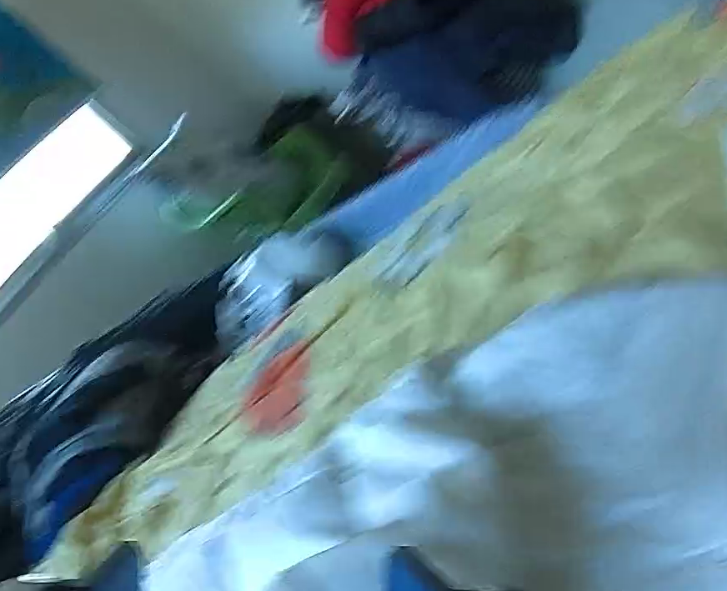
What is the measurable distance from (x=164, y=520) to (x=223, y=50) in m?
2.53

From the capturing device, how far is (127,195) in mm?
2298

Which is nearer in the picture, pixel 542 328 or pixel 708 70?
pixel 542 328

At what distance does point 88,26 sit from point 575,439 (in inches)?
110.02

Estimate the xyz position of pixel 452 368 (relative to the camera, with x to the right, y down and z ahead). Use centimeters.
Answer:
(4.5, 3.6, 31.1)

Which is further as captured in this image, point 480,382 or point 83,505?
point 83,505

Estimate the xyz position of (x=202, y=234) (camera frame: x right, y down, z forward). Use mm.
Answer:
(-632, -252, 2417)

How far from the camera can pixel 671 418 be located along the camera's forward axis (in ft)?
0.65

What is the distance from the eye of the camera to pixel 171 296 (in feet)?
3.38

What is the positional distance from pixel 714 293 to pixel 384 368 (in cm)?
26.4

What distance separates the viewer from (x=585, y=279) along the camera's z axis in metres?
0.34

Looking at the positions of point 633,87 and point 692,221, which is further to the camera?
point 633,87

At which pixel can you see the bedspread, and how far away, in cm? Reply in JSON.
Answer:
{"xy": [563, 202], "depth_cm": 42.7}

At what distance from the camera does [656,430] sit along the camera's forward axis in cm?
20.1

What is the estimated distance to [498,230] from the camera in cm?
46.6

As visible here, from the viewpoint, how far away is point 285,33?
2.39 m

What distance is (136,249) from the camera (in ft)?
7.41

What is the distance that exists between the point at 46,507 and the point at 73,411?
0.14 metres
